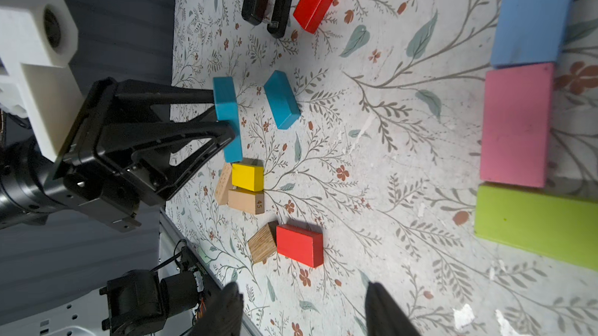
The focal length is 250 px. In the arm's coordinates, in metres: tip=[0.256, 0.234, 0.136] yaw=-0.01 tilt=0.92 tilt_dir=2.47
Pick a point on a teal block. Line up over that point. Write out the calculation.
Teal block: pixel (225, 97)
Going straight down, the gripper lands at: (434, 234)
Gap right in the image ≈ -0.095 m
Gap up in the image ≈ 0.089 m
Image right, in the arm's axes = (cos(yaw), sin(yaw)) = (cos(-0.01), sin(-0.01)) = (1.000, -0.010)
Image up, in the arm's axes = (-sin(yaw), cos(yaw)) = (0.010, 1.000)
Move = gap right × image right + gap up × image up = -0.095 × (1.000, -0.010) + 0.089 × (0.010, 1.000) = (-0.094, 0.090) m
Target = tip + move = (0.256, 0.234) + (-0.094, 0.090) = (0.162, 0.324) m
Distance to move = √((-0.094)² + 0.090²) = 0.130 m
Already lined up (within 0.02 m)? 0.130 ≥ 0.02, so no
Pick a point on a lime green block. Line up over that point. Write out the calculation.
Lime green block: pixel (586, 233)
Going straight down, the gripper lands at: (434, 234)
Gap right in the image ≈ 0.074 m
Gap up in the image ≈ 0.016 m
Image right, in the arm's axes = (cos(yaw), sin(yaw)) = (cos(-0.01), sin(-0.01)) = (1.000, -0.010)
Image up, in the arm's axes = (-sin(yaw), cos(yaw)) = (0.010, 1.000)
Move = gap right × image right + gap up × image up = 0.074 × (1.000, -0.010) + 0.016 × (0.010, 1.000) = (0.074, 0.015) m
Target = tip + move = (0.256, 0.234) + (0.074, 0.015) = (0.330, 0.249) m
Distance to move = √(0.074² + 0.015²) = 0.076 m
Already lined up (within 0.02 m)? 0.076 ≥ 0.02, so no
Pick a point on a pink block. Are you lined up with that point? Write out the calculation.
Pink block: pixel (518, 88)
Going straight down, the gripper lands at: (434, 234)
Gap right in the image ≈ 0.051 m
Gap up in the image ≈ 0.086 m
Image right, in the arm's axes = (cos(yaw), sin(yaw)) = (cos(-0.01), sin(-0.01)) = (1.000, -0.010)
Image up, in the arm's axes = (-sin(yaw), cos(yaw)) = (0.010, 1.000)
Move = gap right × image right + gap up × image up = 0.051 × (1.000, -0.010) + 0.086 × (0.010, 1.000) = (0.052, 0.085) m
Target = tip + move = (0.256, 0.234) + (0.052, 0.085) = (0.308, 0.319) m
Distance to move = √(0.052² + 0.085²) = 0.100 m
Lined up (within 0.02 m)? 0.100 ≥ 0.02, so no
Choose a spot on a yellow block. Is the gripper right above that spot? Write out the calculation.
Yellow block: pixel (247, 175)
Going straight down, the gripper lands at: (434, 234)
Gap right in the image ≈ -0.230 m
Gap up in the image ≈ 0.032 m
Image right, in the arm's axes = (cos(yaw), sin(yaw)) = (cos(-0.01), sin(-0.01)) = (1.000, -0.010)
Image up, in the arm's axes = (-sin(yaw), cos(yaw)) = (0.010, 1.000)
Move = gap right × image right + gap up × image up = -0.230 × (1.000, -0.010) + 0.032 × (0.010, 1.000) = (-0.230, 0.034) m
Target = tip + move = (0.256, 0.234) + (-0.230, 0.034) = (0.026, 0.268) m
Distance to move = √((-0.230)² + 0.034²) = 0.232 m
Lined up (within 0.02 m)? 0.232 ≥ 0.02, so no
